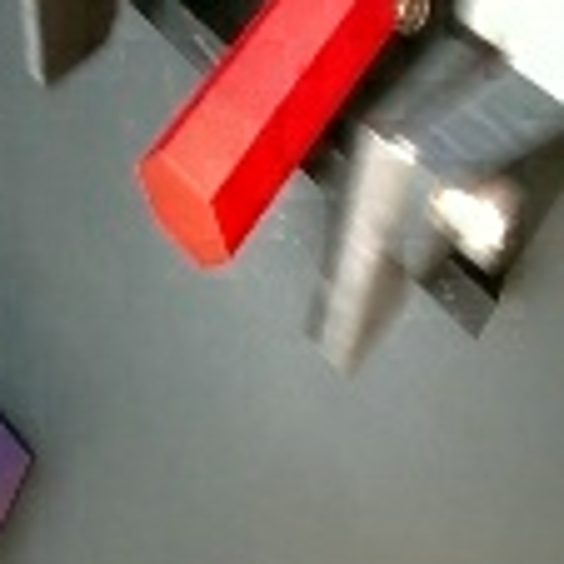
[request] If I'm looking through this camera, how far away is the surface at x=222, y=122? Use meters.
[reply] 0.143 meters
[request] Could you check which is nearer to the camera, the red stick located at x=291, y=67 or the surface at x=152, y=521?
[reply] the red stick located at x=291, y=67
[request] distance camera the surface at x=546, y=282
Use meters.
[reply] 0.207 meters
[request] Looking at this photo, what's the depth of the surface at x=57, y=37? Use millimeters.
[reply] 165 millimeters
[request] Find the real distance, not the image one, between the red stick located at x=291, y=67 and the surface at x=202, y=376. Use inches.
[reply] 4.1 inches
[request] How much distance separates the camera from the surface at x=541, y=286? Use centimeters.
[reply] 20.7 centimeters
